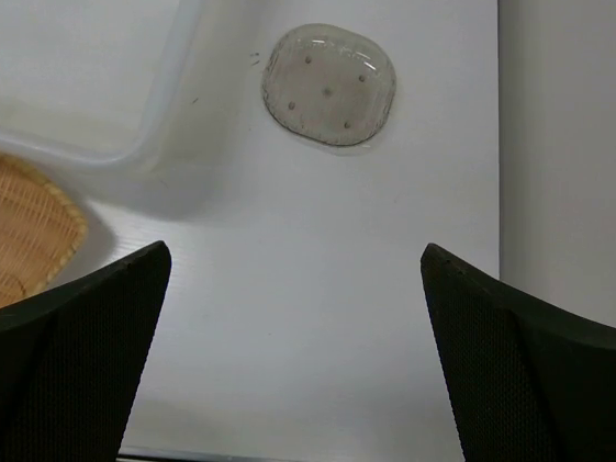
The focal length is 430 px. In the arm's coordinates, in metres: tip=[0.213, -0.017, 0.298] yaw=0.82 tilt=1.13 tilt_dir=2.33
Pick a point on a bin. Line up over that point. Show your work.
Bin: pixel (71, 45)
Going straight down, the gripper lands at: (274, 289)
Gap right in the picture: about -0.226 m
Gap up in the picture: about 0.257 m
Picture right, in the arm's axes = (cos(yaw), sin(yaw)) = (cos(0.82), sin(0.82)) = (0.682, 0.731)
Picture up, in the arm's axes = (-sin(yaw), cos(yaw)) = (-0.731, 0.682)
Move = gap right * picture right + gap up * picture up = -0.226 * (0.682, 0.731) + 0.257 * (-0.731, 0.682) = (-0.342, 0.010) m
Target = tip + move = (0.213, -0.017) + (-0.342, 0.010) = (-0.129, -0.007) m
Length of the move = sqrt((-0.342)^2 + 0.010^2) = 0.342 m
Already lined up (within 0.02 m)? 0.342 >= 0.02, so no
